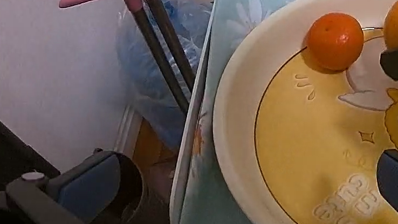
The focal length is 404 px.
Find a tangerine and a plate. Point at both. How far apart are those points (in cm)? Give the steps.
Tangerine: at (335, 41), depth ≈ 24.9 cm
Plate: at (240, 111), depth ≈ 23.5 cm
Offset in the image plane ≈ 7.2 cm
Depth offset = 24.9 - 23.5 = 1.4 cm
Distance = √(offset in the image plane² + depth offset²) = √(7.2² + 1.4²) = 7.3 cm
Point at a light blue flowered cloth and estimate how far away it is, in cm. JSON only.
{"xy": [208, 203], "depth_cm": 20.2}
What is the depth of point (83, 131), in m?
0.920
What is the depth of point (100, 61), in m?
1.013
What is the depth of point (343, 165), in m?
0.222
